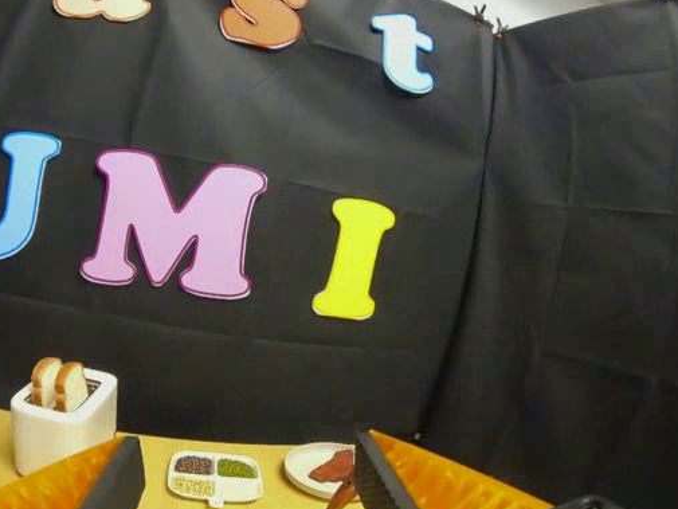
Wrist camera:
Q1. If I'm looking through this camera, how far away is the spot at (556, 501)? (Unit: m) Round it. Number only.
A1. 0.76

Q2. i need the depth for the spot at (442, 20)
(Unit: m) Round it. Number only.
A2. 1.16

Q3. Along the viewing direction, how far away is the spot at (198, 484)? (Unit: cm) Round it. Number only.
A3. 59

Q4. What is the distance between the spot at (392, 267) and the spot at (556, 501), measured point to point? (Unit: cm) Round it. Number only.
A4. 79

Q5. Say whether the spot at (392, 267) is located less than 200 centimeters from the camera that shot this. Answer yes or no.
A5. Yes.

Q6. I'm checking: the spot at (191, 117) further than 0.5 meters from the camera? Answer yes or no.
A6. Yes.

